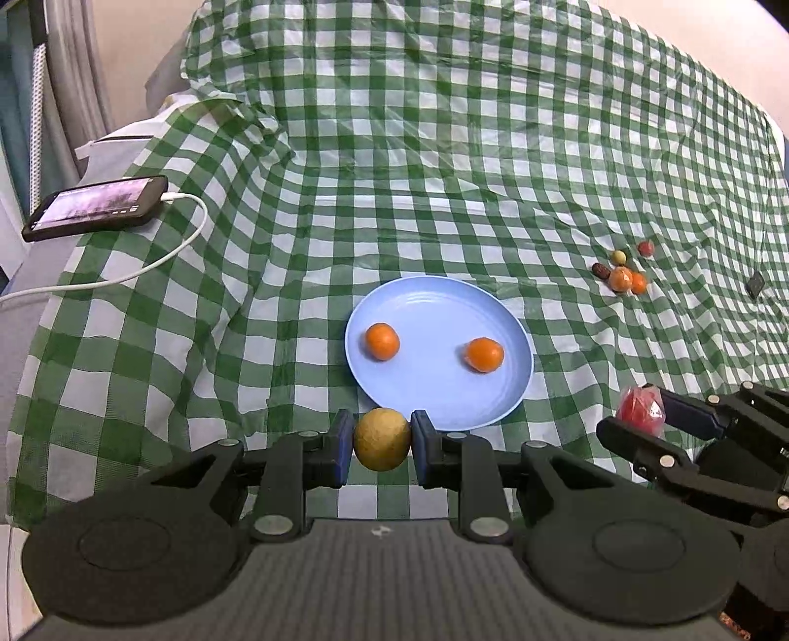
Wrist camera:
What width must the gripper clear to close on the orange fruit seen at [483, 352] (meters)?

0.042m

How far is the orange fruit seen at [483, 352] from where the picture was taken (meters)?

0.370m

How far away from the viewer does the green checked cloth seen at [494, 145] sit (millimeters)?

614mm

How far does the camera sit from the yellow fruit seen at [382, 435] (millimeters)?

125mm

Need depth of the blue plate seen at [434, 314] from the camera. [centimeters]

42.6cm

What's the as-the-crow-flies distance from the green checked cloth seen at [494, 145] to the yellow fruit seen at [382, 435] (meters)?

0.660m

